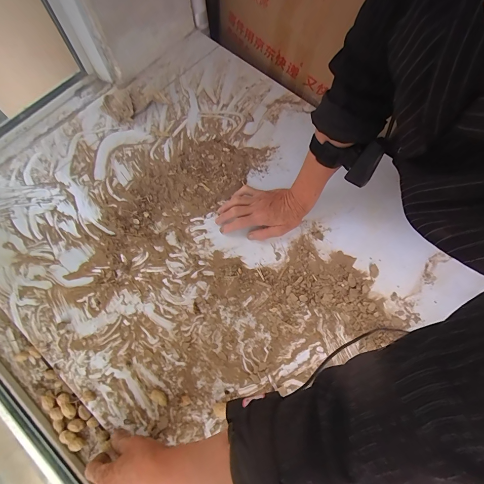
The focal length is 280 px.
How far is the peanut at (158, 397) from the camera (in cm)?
42.2
